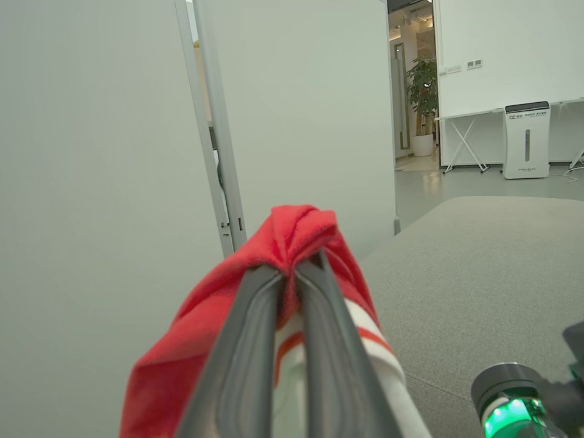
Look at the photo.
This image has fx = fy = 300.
Tell me whether pixel (44,294) is closer to the camera than pixel (565,267). Write 1 for yes and 0 for no.
1
Please report the distance between the lens and pixel (449,151). Round it. Answer in a sentence.
The estimated depth of pixel (449,151) from the camera is 3.75 metres.
How far away from the viewer does pixel (507,218) sit? Round it. Answer in a sentence.
The depth at pixel (507,218) is 0.88 metres.
Depth of pixel (118,89) from the viewer? Round it. Answer in a sentence.
The z-distance from the camera to pixel (118,89) is 0.54 metres.
